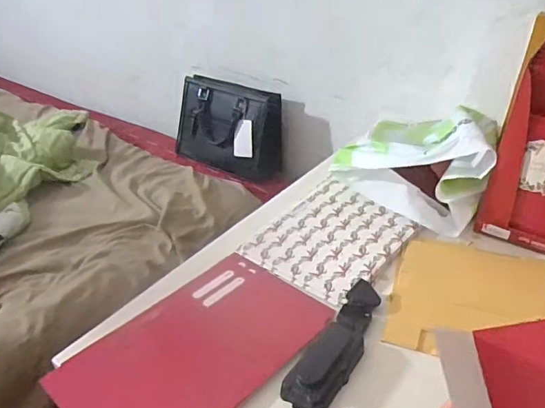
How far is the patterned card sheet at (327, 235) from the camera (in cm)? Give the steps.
Endpoints: (235, 252), (419, 227)
Physical size ≈ 27.1 cm
Apparent size = √((419 - 235)² + (252 - 227)²) = 186 px
Focal length ≈ 470 px
Distance from the camera = focal length × physical size / apparent size = 470 × 27.1 / 186 = 68.5 cm
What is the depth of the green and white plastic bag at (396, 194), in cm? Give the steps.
Endpoints: (339, 149), (474, 216)
Physical size ≈ 24.4 cm
Apparent size = √((474 - 339)² + (216 - 149)²) = 151 px
Distance from the camera = focal length × physical size / apparent size = 470 × 24.4 / 151 = 75.9 cm
